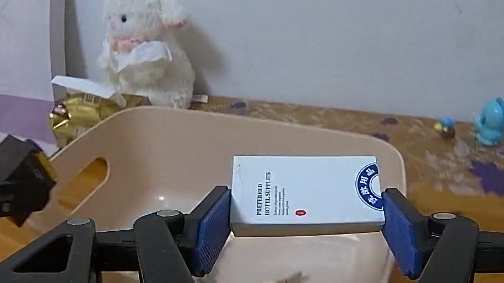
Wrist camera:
Prompt: Work out how far the blue figurine at [492, 119] is from the white box at [278, 194]. Measure in inches.
Response: 19.6

Prompt: Which one is more distant from the lens: the white box at [278, 194] or the blue figurine at [492, 119]?
Response: blue figurine

Prompt: wondering how long the white box at [278, 194] is
Measure in inches.
Response: 2.0

